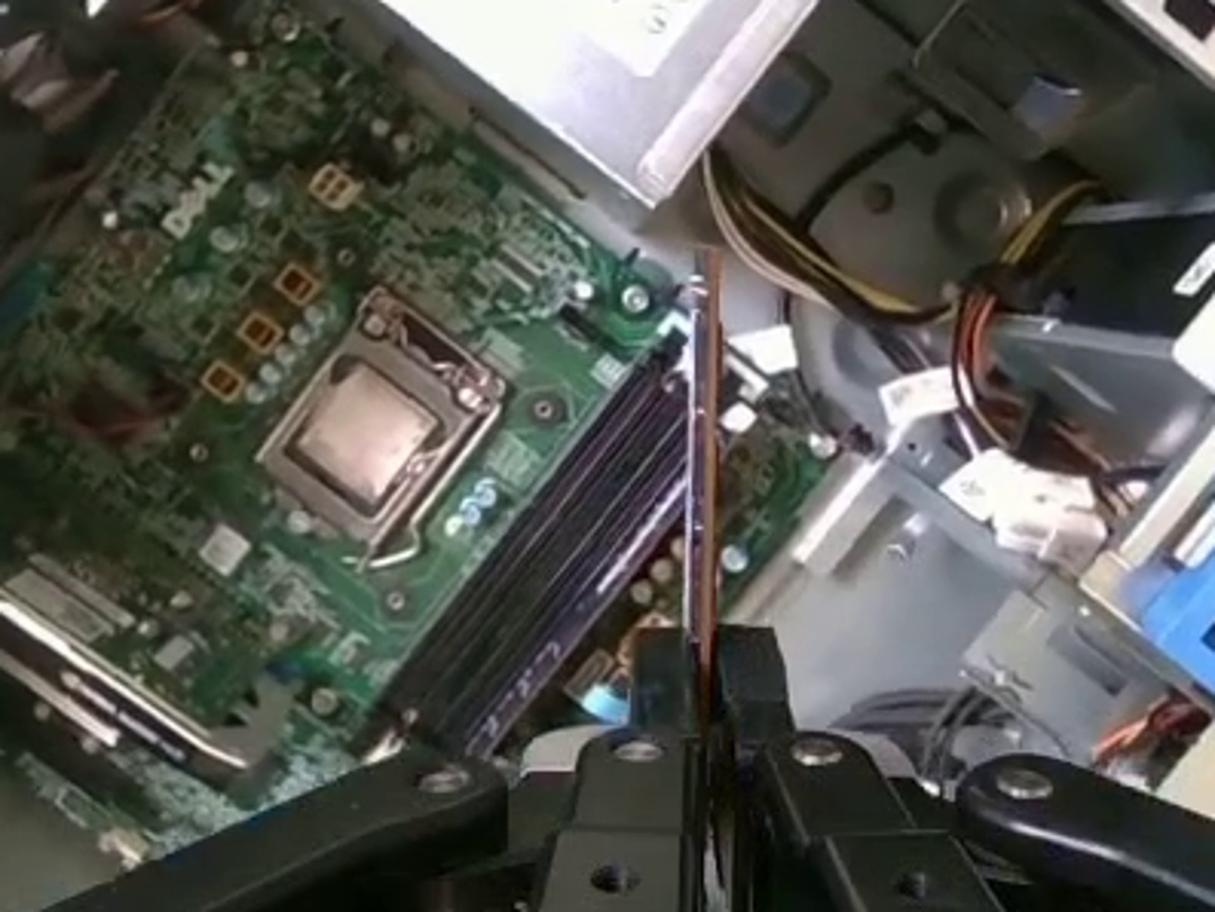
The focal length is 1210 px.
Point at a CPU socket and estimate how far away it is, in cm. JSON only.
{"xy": [399, 405], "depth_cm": 36.4}
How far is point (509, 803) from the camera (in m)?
0.116
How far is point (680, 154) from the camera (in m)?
0.222
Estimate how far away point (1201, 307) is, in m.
0.226
